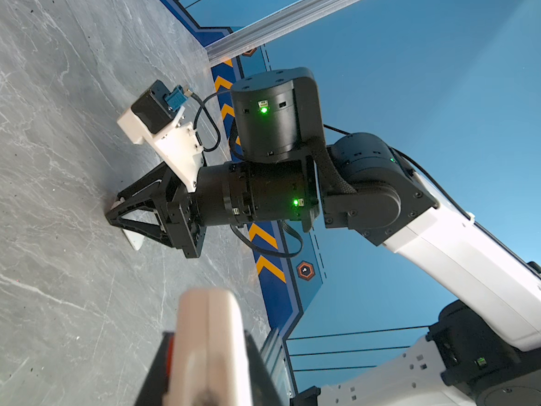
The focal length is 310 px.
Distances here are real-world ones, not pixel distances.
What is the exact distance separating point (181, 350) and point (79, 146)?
300mm

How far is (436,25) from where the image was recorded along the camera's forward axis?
2.533 ft

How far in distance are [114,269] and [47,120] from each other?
0.15 metres

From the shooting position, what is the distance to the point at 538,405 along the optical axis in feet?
1.22

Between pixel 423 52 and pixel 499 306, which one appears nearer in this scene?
pixel 499 306

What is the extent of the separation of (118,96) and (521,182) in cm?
80.9

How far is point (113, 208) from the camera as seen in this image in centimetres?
31.5

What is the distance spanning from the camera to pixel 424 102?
2.579 feet

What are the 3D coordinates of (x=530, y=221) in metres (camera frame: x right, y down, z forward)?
(0.511, 0.027, 0.762)

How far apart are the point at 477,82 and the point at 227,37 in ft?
1.95

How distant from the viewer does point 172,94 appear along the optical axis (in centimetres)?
25.9

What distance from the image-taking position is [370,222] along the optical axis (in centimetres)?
27.6

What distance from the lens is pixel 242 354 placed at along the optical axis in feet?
0.21

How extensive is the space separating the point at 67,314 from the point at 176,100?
0.645 feet

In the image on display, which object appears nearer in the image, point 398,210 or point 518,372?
point 398,210

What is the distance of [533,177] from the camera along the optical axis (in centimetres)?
75.6

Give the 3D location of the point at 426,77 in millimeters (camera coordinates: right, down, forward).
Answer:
(347, -276, 783)

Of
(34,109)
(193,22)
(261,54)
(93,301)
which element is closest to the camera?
(34,109)

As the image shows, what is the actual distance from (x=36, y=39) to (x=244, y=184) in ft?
0.80

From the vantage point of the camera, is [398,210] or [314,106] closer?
[314,106]

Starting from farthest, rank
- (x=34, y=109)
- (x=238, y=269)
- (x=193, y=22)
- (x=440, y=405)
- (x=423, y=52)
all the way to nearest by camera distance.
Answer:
(x=423, y=52) → (x=193, y=22) → (x=238, y=269) → (x=440, y=405) → (x=34, y=109)

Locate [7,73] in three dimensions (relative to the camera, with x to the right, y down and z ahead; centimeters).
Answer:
(-22.5, -10.3, 21.8)

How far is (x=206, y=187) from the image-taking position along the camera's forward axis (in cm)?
28.9
